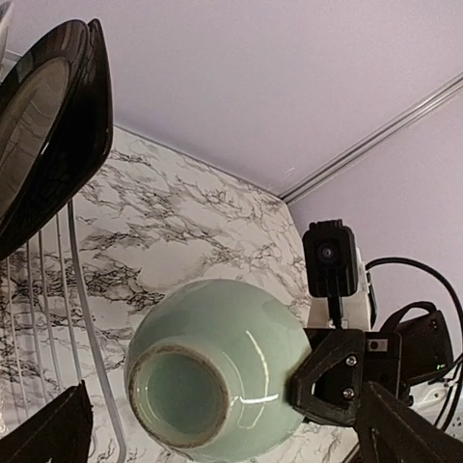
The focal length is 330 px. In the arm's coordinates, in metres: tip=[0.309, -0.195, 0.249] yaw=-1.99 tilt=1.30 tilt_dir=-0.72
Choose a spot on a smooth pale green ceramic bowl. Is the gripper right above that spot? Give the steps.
Smooth pale green ceramic bowl: at (214, 370)
Where the gripper would land: (24, 428)
Offset right in the picture ≈ 0.017 m
Offset up in the picture ≈ 0.022 m
Picture right, in the arm's axes = (cos(yaw), sin(yaw)) = (cos(-1.99), sin(-1.99)) = (-0.407, -0.913)
Picture up, in the arm's axes = (-sin(yaw), cos(yaw)) = (0.913, -0.407)
Move = offset right × picture right + offset up × picture up = 0.017 × (-0.407, -0.913) + 0.022 × (0.913, -0.407) = (0.013, -0.024) m
New position = tip + move = (0.309, -0.195) + (0.013, -0.024) = (0.322, -0.219) m
Distance to move = √(0.013² + (-0.024)²) = 0.027 m
Lined up (within 0.02 m)? 0.027 ≥ 0.02, so no
